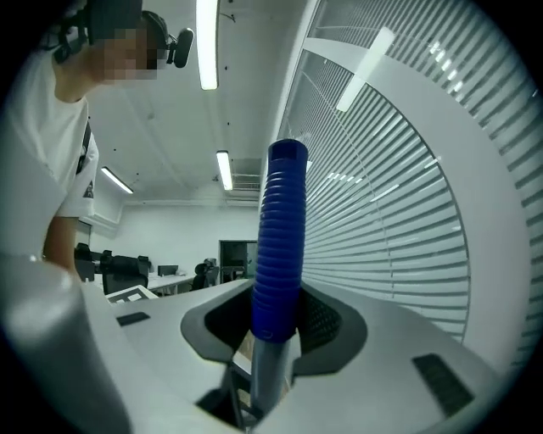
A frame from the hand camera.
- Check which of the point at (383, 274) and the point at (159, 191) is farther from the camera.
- the point at (159, 191)
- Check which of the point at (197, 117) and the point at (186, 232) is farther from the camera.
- the point at (186, 232)
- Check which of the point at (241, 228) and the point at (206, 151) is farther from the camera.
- the point at (241, 228)
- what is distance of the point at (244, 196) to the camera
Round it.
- 3.9 m
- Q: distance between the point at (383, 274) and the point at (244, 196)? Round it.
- 4.0 m
